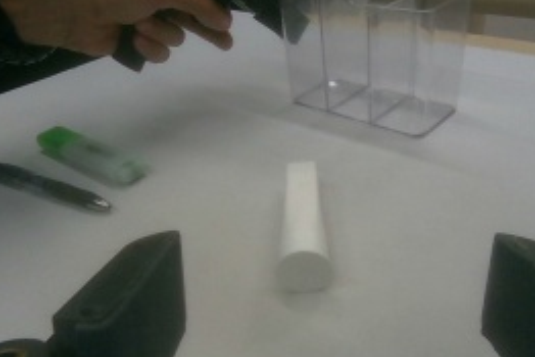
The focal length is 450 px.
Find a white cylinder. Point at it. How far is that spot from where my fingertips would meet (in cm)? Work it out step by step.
Where the fingertips would meet: at (328, 254), depth: about 11.2 cm
White cylinder: at (303, 229), depth: about 21.8 cm
Ahead = object depth - fingertip depth = 21.8 - 11.2 = 10.6 cm
Right of the fingertips: about -0.4 cm
Down from the fingertips: about -0.6 cm
Distance = sqrt(ahead^2 + right^2 + down^2) = sqrt(10.6^2 + (-0.4)^2 + (-0.6)^2) = 10.6 cm
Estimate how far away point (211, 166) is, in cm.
31.9
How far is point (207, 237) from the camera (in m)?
0.258
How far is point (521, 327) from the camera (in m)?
0.084
